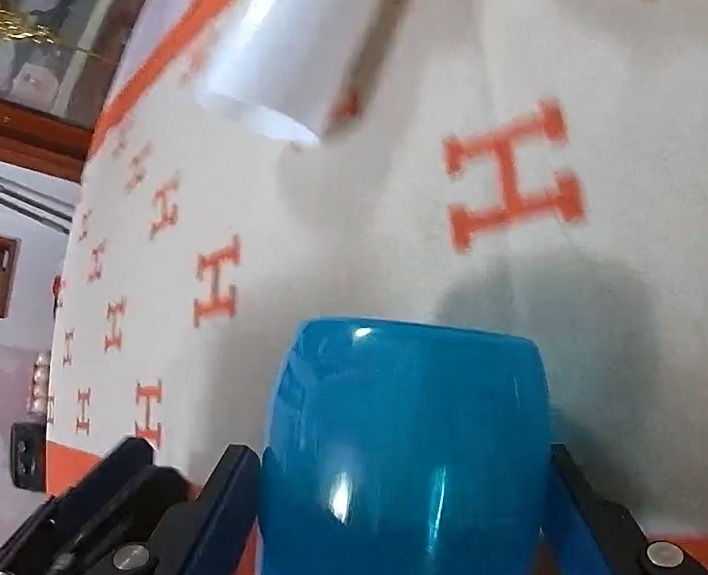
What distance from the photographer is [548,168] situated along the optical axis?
14.6 centimetres

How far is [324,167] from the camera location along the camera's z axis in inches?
8.97

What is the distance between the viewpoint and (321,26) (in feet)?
0.649

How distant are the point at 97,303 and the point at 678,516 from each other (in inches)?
19.16

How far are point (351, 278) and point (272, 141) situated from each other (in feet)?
0.373

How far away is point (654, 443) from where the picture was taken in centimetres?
10.6

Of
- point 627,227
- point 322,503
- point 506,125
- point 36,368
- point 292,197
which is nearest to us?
point 322,503

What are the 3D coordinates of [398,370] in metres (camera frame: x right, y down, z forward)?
(0.008, 0.016, 0.094)

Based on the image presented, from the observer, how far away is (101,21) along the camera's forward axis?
3.706 feet

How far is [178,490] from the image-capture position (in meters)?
0.149

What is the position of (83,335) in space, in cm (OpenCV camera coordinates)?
(-28.4, 4.4, 47.4)

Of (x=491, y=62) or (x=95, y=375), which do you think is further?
(x=95, y=375)

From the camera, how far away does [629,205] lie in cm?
12.5

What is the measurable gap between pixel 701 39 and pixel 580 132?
53mm

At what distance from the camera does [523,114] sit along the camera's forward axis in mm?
157

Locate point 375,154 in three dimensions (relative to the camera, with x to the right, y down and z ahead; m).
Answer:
(0.008, -0.055, 0.205)

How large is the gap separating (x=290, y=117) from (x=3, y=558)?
0.228m

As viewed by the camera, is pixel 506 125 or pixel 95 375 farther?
pixel 95 375

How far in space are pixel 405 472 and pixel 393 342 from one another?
0.025 meters

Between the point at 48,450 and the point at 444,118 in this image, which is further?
the point at 48,450

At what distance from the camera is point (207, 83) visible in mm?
209

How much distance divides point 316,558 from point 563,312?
9.2 cm

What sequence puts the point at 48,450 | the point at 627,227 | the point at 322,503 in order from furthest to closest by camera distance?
the point at 48,450
the point at 627,227
the point at 322,503
